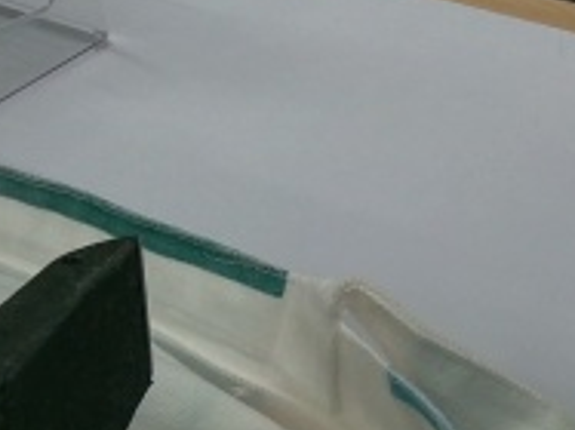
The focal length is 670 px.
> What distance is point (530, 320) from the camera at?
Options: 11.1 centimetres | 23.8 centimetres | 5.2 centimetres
23.8 centimetres
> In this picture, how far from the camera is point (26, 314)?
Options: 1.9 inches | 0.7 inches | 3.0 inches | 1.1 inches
3.0 inches
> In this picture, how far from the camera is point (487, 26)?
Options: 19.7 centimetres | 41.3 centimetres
41.3 centimetres
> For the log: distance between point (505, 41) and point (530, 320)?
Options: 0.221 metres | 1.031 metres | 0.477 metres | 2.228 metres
0.221 metres
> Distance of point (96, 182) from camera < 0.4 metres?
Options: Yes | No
Yes
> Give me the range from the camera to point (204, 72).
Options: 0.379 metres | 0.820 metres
0.379 metres
